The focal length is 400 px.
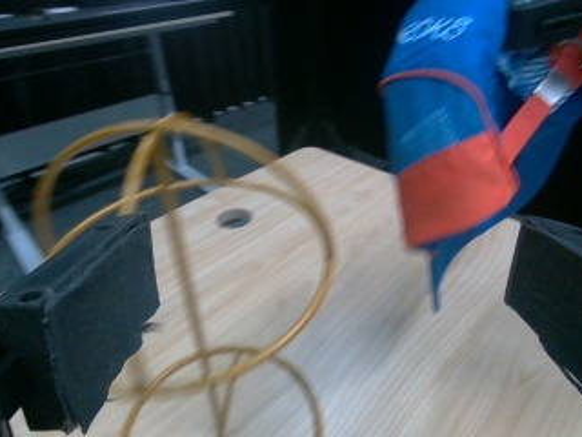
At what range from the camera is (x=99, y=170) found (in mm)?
2013

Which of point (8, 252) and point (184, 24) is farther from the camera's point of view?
point (8, 252)

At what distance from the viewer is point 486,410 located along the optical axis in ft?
1.039

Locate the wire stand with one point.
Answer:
(190, 274)

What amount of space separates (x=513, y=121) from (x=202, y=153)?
78.17 inches

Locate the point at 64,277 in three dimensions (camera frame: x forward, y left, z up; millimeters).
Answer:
(64, 37, -10)

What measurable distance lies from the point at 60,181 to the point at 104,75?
0.557 metres

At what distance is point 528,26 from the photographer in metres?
0.213

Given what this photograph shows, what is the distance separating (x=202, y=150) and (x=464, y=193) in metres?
2.037

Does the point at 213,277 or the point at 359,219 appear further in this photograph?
the point at 359,219

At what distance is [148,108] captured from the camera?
1745mm

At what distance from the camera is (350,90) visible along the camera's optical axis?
1413mm

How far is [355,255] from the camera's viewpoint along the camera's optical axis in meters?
0.482

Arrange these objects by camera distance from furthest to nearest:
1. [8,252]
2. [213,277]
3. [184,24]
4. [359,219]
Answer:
1. [8,252]
2. [184,24]
3. [359,219]
4. [213,277]

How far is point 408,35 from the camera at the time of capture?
240 millimetres

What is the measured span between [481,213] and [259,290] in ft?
0.918

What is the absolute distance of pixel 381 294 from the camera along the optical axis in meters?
0.429

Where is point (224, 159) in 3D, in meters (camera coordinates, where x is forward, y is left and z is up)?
(2.026, 0.340, 0.304)
